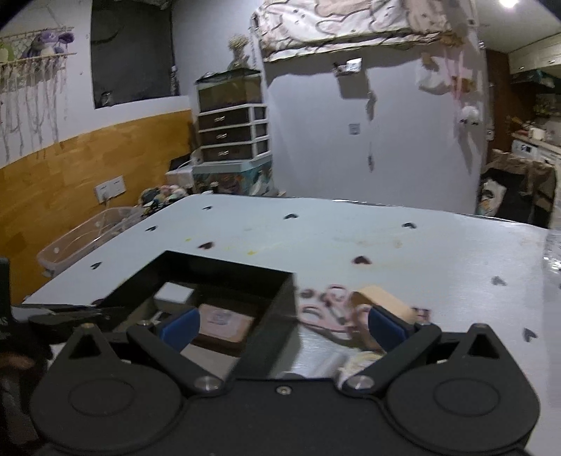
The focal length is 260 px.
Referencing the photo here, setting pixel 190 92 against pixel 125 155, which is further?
pixel 190 92

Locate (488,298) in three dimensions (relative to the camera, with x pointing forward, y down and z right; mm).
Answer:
(280, 77, 282)

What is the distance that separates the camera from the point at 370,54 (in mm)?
941

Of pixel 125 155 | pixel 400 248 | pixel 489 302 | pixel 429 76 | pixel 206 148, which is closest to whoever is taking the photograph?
pixel 489 302

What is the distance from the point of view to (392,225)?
499mm

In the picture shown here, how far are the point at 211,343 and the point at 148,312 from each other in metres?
0.12

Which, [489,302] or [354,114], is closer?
[489,302]

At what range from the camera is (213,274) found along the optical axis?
0.32 m

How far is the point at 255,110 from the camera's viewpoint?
118.0 centimetres

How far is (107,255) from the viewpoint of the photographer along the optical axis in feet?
1.64

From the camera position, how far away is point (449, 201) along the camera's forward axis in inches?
43.90

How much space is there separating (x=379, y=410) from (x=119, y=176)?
55.51 inches

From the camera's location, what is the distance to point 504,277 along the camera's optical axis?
1.008 feet

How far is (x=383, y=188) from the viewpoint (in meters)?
1.24

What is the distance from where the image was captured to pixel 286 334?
0.874ft

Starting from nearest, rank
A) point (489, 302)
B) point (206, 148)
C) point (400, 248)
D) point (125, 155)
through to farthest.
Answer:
point (489, 302) < point (400, 248) < point (125, 155) < point (206, 148)

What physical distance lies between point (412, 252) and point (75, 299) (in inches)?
24.08

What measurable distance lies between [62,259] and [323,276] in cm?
86.2

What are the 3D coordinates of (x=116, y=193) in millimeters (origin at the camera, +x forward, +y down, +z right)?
(1089, -250, -849)

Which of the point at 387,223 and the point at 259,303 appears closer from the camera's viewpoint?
the point at 259,303

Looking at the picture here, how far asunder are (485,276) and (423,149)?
3.167ft

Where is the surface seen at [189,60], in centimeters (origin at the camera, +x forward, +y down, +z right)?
(127.8, -116.2, -61.8)

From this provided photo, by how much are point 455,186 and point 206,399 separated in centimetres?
136.8
